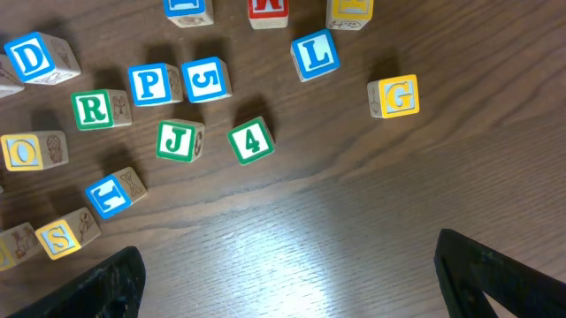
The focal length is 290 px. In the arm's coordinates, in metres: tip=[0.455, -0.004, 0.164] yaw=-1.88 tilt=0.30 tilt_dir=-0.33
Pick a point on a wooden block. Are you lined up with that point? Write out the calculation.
Wooden block: at (36, 151)
Where the gripper would land: (280, 171)
Error right in the picture ≈ -0.198 m
Error up in the picture ≈ 0.023 m
Picture right, in the arm's axes = (cos(yaw), sin(yaw)) = (cos(-1.88), sin(-1.88)) = (-0.304, -0.953)
Picture up, in the arm's axes = (-sin(yaw), cos(yaw)) = (0.953, -0.304)
Move = error right · picture right + error up · picture up = -0.198 · (-0.304, -0.953) + 0.023 · (0.953, -0.304) = (0.082, 0.182) m
New position = tip + move = (0.455, -0.004) + (0.082, 0.182) = (0.537, 0.178) m
Distance to move = √(0.082² + 0.182²) = 0.200 m
Lined up (within 0.02 m)? 0.200 ≥ 0.02, so no
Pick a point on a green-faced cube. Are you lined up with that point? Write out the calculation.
Green-faced cube: at (101, 106)
Where the gripper would land: (280, 171)
Error right in the picture ≈ -0.141 m
Error up in the picture ≈ 0.058 m
Picture right, in the arm's axes = (cos(yaw), sin(yaw)) = (cos(-1.88), sin(-1.88)) = (-0.304, -0.953)
Picture up, in the arm's axes = (-sin(yaw), cos(yaw)) = (0.953, -0.304)
Move = error right · picture right + error up · picture up = -0.141 · (-0.304, -0.953) + 0.058 · (0.953, -0.304) = (0.098, 0.117) m
New position = tip + move = (0.455, -0.004) + (0.098, 0.117) = (0.553, 0.113) m
Distance to move = √(0.098² + 0.117²) = 0.153 m
Lined up (within 0.02 m)? 0.153 ≥ 0.02, so no
